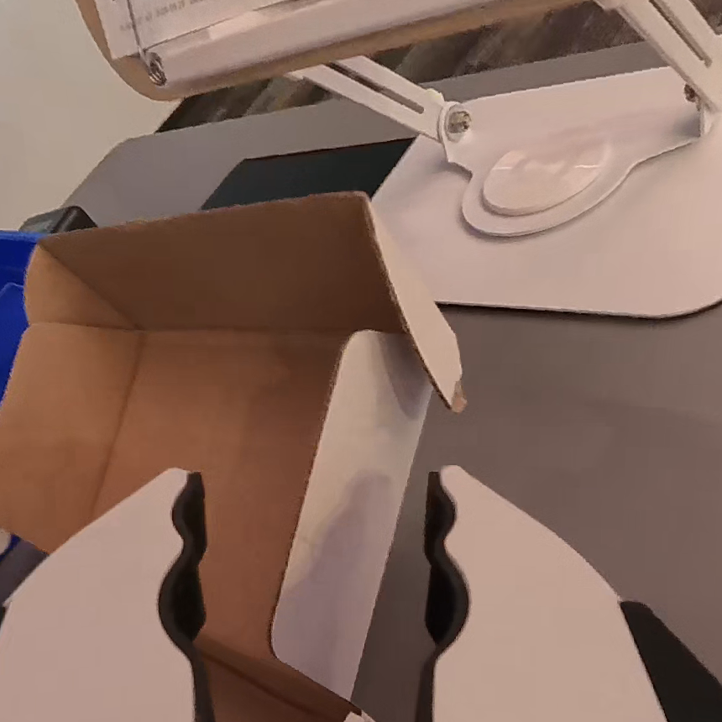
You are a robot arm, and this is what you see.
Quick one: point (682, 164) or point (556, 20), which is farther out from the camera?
point (556, 20)
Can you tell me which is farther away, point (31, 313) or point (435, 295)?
point (435, 295)
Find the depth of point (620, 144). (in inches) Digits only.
14.3
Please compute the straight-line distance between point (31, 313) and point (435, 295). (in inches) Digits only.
7.4
